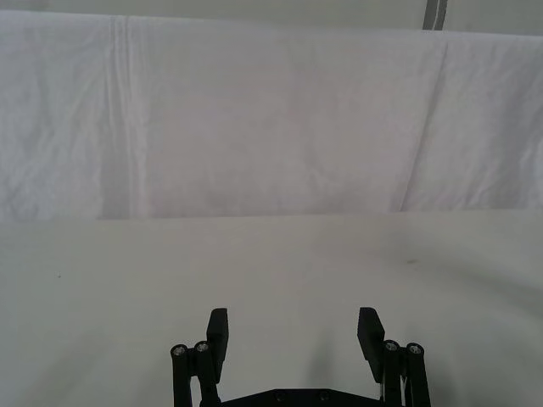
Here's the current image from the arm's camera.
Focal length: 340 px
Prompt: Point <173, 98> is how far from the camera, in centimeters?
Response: 52.1 centimeters

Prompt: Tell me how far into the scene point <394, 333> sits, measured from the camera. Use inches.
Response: 13.6 inches

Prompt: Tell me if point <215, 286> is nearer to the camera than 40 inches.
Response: Yes

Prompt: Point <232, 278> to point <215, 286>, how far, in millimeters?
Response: 25 millimeters

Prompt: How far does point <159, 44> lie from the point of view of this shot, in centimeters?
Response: 48.3 centimeters

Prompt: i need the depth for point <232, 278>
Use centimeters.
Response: 42.2 centimeters

